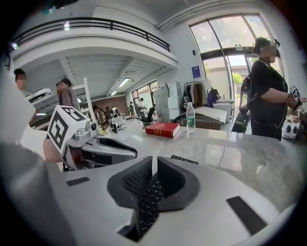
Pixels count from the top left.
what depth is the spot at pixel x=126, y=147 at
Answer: 165 millimeters
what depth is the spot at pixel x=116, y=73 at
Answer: 2774 millimeters
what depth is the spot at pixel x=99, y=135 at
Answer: 162 millimeters
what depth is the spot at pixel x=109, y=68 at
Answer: 2226 millimeters
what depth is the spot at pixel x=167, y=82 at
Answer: 3416 millimeters
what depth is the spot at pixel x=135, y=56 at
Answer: 1671 millimeters
